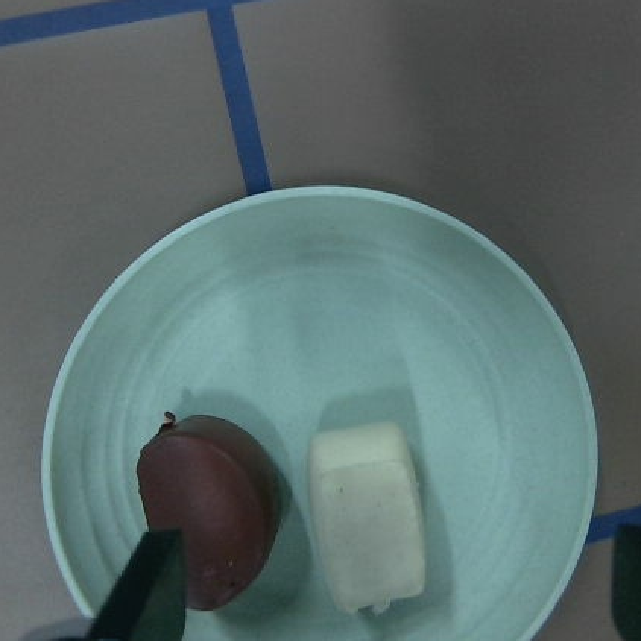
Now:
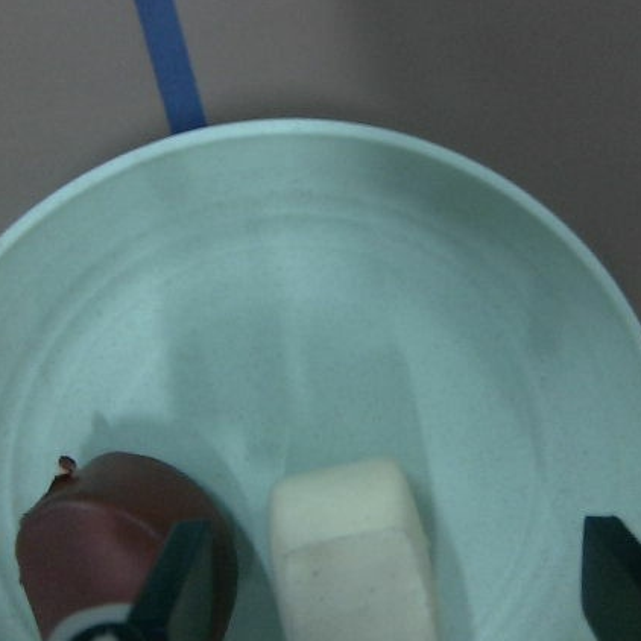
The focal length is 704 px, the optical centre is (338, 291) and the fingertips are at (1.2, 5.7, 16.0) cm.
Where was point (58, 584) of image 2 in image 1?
[165, 495]
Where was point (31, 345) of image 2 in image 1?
[144, 337]
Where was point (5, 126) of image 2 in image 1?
[134, 187]
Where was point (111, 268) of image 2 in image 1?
[202, 285]
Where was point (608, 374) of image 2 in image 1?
[548, 372]
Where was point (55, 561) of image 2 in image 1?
[164, 477]
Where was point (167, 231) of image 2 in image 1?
[242, 261]
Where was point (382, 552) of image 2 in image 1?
[386, 476]
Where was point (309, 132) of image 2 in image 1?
[342, 196]
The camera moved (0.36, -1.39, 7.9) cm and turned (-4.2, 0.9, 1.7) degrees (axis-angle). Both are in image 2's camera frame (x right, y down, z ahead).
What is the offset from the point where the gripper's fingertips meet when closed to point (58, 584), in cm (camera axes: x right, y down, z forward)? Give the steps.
Match in image 1: (165, 495)
Lens distortion: small
With the camera's turn undone = (165, 495) rotated by (4.2, -0.9, -1.7) degrees = (162, 446)
Parallax in y = 446 − 584 = -138 px
Pixels from centre = 446 − 291 = 155 px
Depth = (focal length × move down − pixels from centre × move ahead) ÷ parallax = (704 × (-1.39) − 155 × 7.9) ÷ (-138) = (-978.56 − 1224.5) ÷ (-138) = -2203.06 ÷ (-138) = 16.0 cm
Right of the camera = (x − centre x) × depth ÷ focal length = (58 − 338) × 16.0 ÷ 704 = -6.4 cm
Down from the camera = (y − centre y) × depth ÷ focal length = (584 − 291) × 16.0 ÷ 704 = 6.7 cm
From the fingertips = (right, down, depth) − fingertips = (-6.4, 6.7, 16.0) − (1.2, 5.7, 16.0) = (-7.6, 1.0, 0.0) cm
Would the fingertips close on that exact spot? no
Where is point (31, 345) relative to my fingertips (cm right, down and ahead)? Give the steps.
Match in image 1: (144, 337)
Lens distortion: small
With the camera's turn undone = (144, 337) rotated by (4.2, -0.9, -1.7) degrees = (133, 291)
Parallax in x = 133 − 31 = 102 px
Pixels from centre = 133 − 338 = -205 px
Depth = (focal length × move right − pixels from centre × move ahead) ÷ parallax = (704 × 0.36 − (-205) × 7.9) ÷ 102 = (253.44 − (-1619.5)) ÷ 102 = 1872.94 ÷ 102 = 18.4 cm
Right of the camera = (x − centre x) × depth ÷ focal length = (31 − 338) × 18.4 ÷ 704 = -8.0 cm
Down from the camera = (y − centre y) × depth ÷ focal length = (345 − 291) × 18.4 ÷ 704 = 1.4 cm
From the fingertips = (right, down, depth) − fingertips = (-8.0, 1.4, 18.4) − (1.2, 5.7, 16.0) = (-9.2, -4.3, 2.4) cm
Would the fingertips close on that exact spot? no
